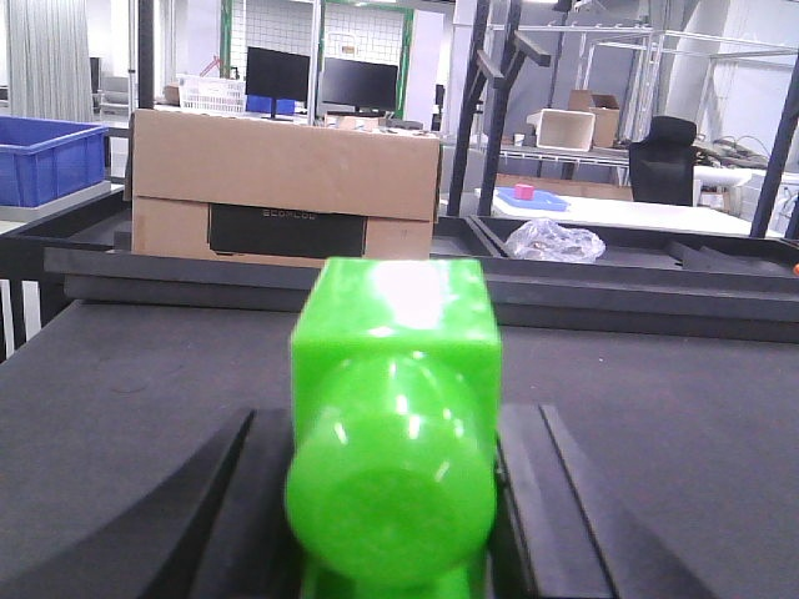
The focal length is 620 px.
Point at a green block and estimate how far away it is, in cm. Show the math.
Position in the image: (393, 374)
Edge pixels: (293, 427), (496, 429)
Size in the image = sqrt((496 - 293)**2 + (429 - 427)**2) = 203 px
Real size ~ 3.0 cm
Depth = focal length * real size / size in the image = 620 * 3.0 / 203 = 9.2 cm
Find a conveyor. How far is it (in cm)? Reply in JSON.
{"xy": [674, 412], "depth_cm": 78.2}
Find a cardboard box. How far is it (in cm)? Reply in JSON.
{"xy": [285, 187], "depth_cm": 93.4}
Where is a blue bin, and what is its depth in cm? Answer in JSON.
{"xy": [48, 156], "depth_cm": 146.3}
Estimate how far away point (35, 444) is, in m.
0.598
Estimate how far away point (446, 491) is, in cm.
8.3
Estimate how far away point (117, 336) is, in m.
0.838
